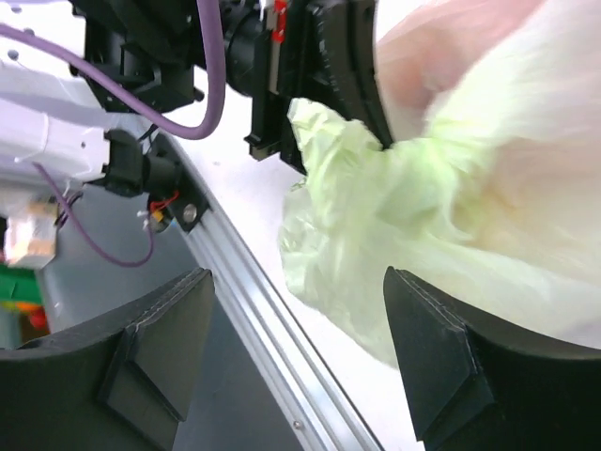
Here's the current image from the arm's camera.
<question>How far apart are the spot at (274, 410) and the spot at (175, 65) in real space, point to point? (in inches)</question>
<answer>That's roughly 16.2 inches.</answer>
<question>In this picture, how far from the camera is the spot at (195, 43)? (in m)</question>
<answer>0.246 meters from the camera.</answer>
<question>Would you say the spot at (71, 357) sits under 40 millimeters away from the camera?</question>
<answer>no</answer>
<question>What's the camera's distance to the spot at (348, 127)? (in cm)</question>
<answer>Close to 20.6 centimeters.</answer>
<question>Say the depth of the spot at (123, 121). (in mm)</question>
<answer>It's about 745 millimeters away.</answer>
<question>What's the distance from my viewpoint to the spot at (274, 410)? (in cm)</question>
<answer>Approximately 47.0 centimeters.</answer>
